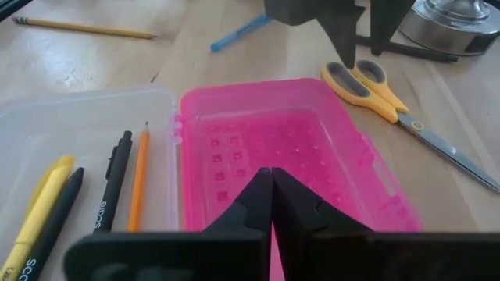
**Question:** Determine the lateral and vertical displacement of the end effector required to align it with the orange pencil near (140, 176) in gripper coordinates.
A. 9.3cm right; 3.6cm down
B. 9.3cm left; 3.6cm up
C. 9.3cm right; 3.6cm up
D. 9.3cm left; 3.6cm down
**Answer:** D

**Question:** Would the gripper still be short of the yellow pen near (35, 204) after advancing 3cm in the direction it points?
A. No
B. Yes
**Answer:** B

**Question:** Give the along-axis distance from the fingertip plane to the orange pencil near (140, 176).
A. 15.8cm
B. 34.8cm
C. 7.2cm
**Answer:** C

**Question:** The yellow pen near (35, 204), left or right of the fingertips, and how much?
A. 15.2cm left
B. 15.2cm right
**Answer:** A

